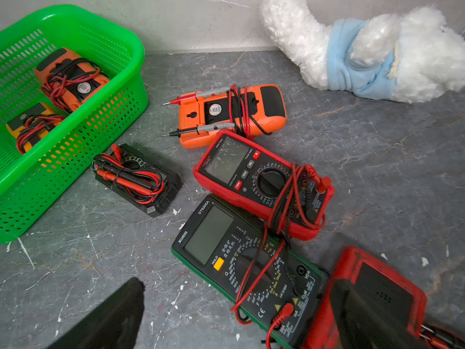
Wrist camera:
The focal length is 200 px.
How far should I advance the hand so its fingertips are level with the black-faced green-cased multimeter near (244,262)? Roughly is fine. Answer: 9 cm along the approach axis.
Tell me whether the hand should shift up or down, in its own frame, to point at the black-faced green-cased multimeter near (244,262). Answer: Shift down.
